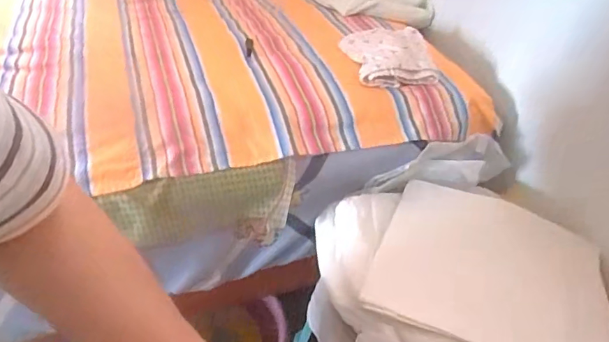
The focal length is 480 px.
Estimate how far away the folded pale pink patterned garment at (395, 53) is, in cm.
76.8
